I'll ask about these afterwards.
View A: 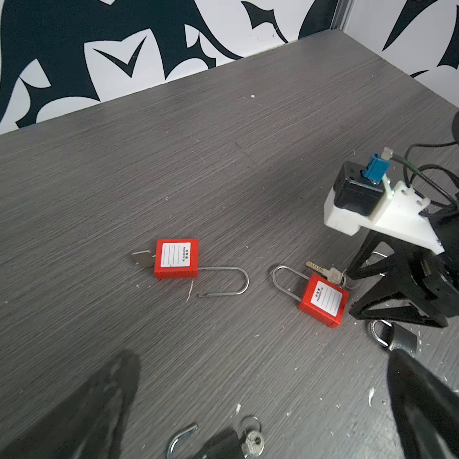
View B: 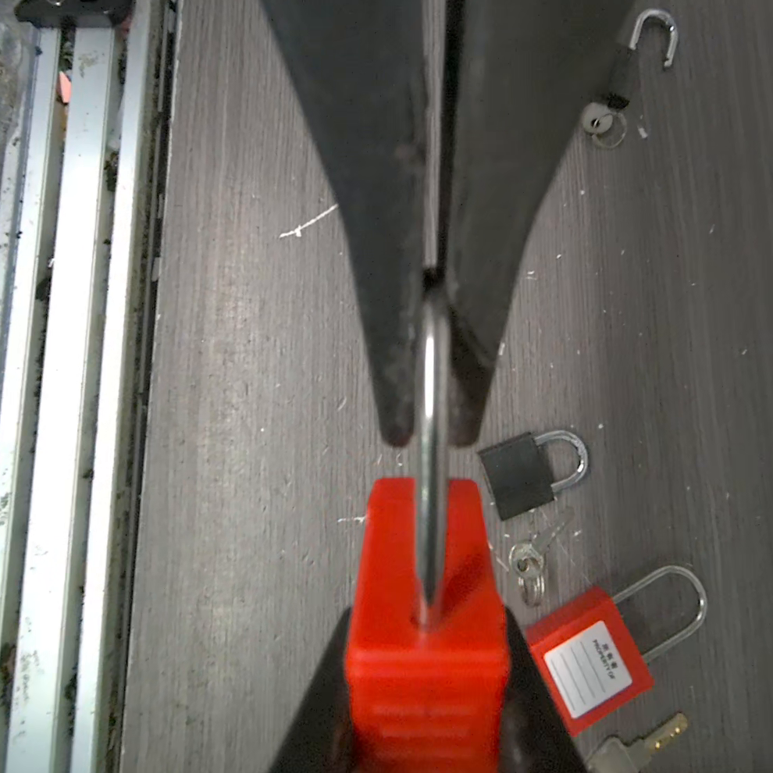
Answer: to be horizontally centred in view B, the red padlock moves left.
